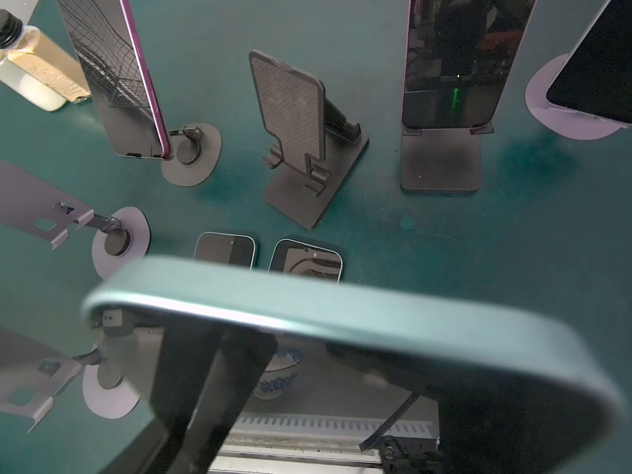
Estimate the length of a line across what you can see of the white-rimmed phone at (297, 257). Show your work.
Real size ≈ 7.3 cm
Endpoints: (273, 254), (342, 265)
Size in the image = √((342 - 273)² + (265 - 254)²) = 70 px
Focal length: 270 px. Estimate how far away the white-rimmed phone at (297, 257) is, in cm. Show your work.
Distance = focal length × real size / size in the image = 270 × 7.3 / 70 = 28.2 cm
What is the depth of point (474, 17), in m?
0.165
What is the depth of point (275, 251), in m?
0.275
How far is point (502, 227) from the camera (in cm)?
23.4
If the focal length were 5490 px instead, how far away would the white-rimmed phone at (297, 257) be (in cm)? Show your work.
Distance = focal length × real size / size in the image = 5490 × 7.3 / 70 = 572.5 cm
